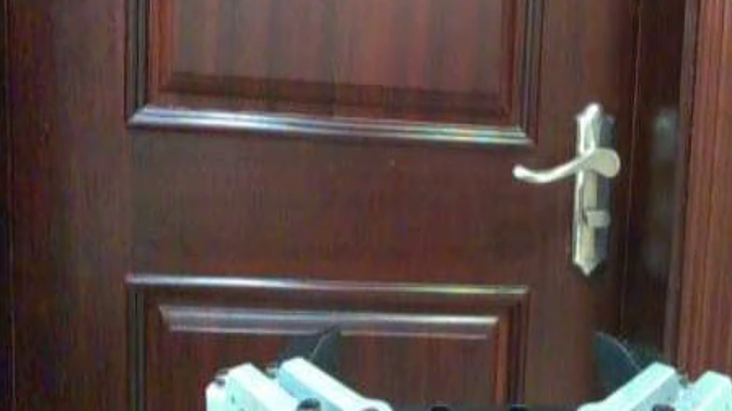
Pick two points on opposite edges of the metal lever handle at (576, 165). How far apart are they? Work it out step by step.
True size ~ 12.3 cm
Edge pixels: (514, 172), (621, 161)
Apparent size = sqrt((621 - 514)**2 + (172 - 161)**2) = 108 px
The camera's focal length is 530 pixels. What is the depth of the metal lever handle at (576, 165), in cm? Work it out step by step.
Distance from the camera = focal length * true size / apparent size = 530 * 12.3 / 108 = 60.4 cm
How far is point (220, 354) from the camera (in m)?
0.639
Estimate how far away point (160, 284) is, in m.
0.631
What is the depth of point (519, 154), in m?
0.642
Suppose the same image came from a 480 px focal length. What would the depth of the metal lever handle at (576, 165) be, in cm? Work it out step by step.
Distance from the camera = focal length * true size / apparent size = 480 * 12.3 / 108 = 54.7 cm
